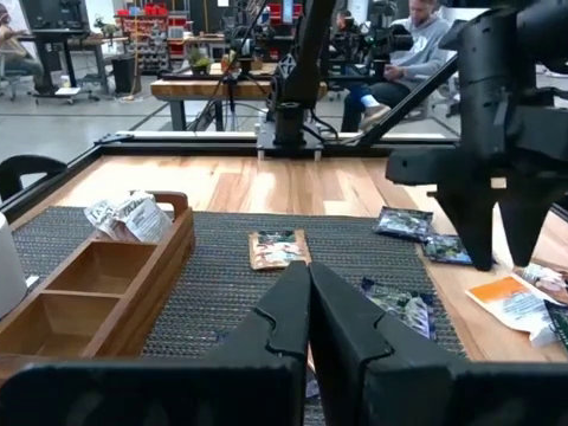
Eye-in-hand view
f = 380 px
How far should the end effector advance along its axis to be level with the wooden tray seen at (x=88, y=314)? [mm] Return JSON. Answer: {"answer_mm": 165}
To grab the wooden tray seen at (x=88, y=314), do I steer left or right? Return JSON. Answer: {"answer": "left"}
